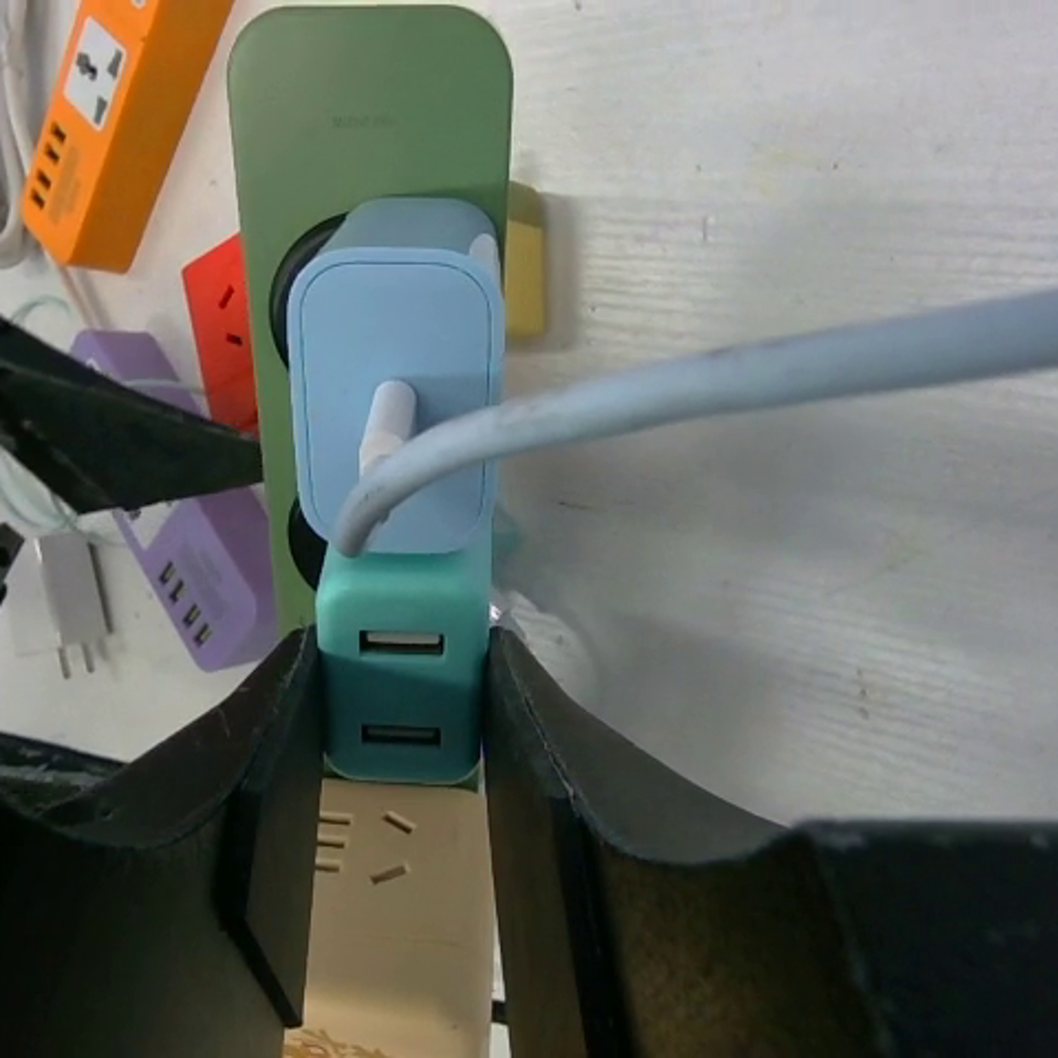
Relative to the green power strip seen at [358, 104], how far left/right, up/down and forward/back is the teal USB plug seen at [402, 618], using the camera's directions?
0.007 m right; 0.079 m down; 0.007 m back.
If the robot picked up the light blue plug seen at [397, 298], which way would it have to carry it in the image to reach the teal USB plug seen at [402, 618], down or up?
Down.
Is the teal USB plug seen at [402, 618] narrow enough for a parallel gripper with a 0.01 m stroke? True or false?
False.
